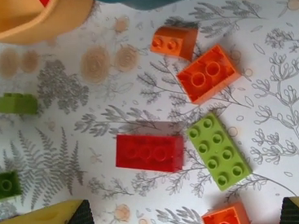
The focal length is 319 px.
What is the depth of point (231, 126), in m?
0.288
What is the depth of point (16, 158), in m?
0.398
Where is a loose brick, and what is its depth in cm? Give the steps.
Pixel: (219, 150)
Opposite edges: (198, 120), (237, 183)
Apparent span = sqrt((237 - 198)^2 + (183 - 120)^2) = 74 px
Real span: about 6.4 cm
Depth = focal length * real span / apparent span = 319 * 6.4 / 74 = 27.6 cm
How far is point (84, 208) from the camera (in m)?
0.085
